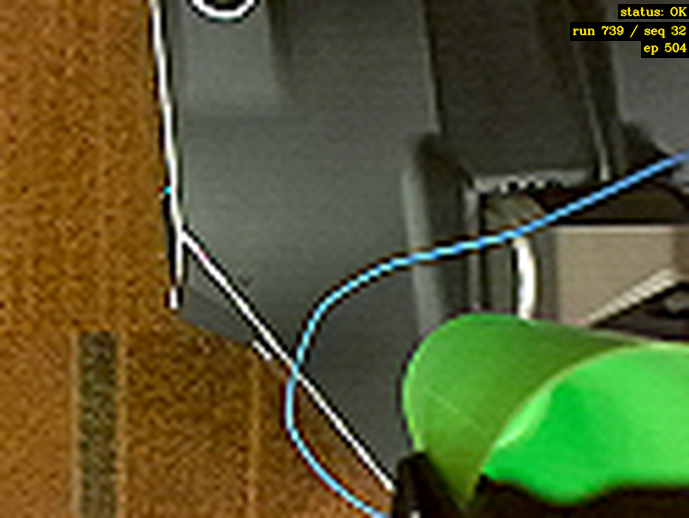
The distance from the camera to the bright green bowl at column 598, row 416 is 17.5 cm.
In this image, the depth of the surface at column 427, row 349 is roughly 18.9 cm.
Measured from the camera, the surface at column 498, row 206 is 37.1 cm away.
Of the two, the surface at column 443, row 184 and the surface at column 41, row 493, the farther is the surface at column 41, row 493.
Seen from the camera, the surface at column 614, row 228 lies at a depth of 29.8 cm.
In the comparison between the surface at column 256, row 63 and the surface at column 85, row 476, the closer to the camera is the surface at column 256, row 63.
